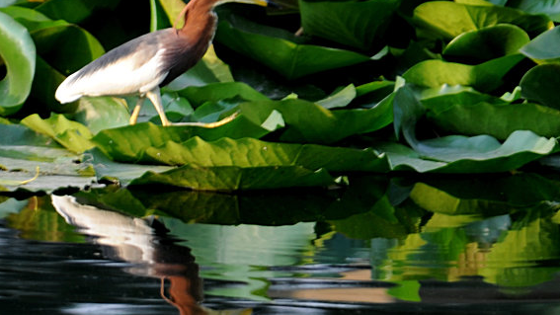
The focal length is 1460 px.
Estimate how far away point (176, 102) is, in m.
2.982
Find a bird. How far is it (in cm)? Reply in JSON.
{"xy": [156, 54], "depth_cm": 274.2}
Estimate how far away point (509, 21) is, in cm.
303.6
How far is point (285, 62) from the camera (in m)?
3.076
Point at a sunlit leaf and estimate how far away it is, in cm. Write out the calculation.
Position in the image: (237, 177)
Edges: (130, 183), (332, 179)
Apparent size = sqrt((332 - 130)^2 + (183 - 179)^2) = 202 px
Real size ≈ 33.2 cm
Depth = focal length * real size / apparent size = 1460 * 33.2 / 202 = 240.0 cm
